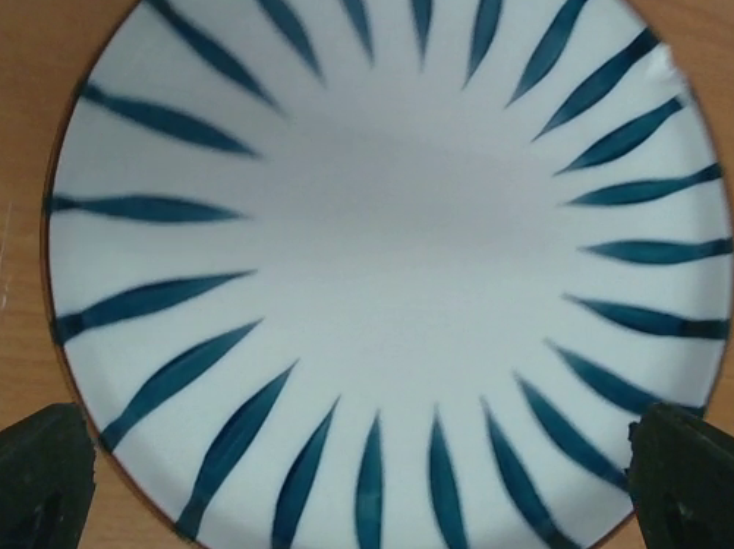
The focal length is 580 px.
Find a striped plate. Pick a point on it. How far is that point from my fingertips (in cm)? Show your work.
Where the fingertips would meet: at (360, 438), depth ≈ 9.5 cm
Striped plate: at (388, 218), depth ≈ 17.2 cm
Ahead = object depth - fingertip depth = 17.2 - 9.5 = 7.7 cm
Right of the fingertips ≈ 0.9 cm
Down from the fingertips ≈ -3.8 cm
Distance = √(ahead² + right² + down²) = √(7.7² + 0.9² + (-3.8)²) = 8.6 cm
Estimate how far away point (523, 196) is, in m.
0.18
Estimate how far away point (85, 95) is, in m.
0.15
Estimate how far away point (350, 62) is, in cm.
17.4
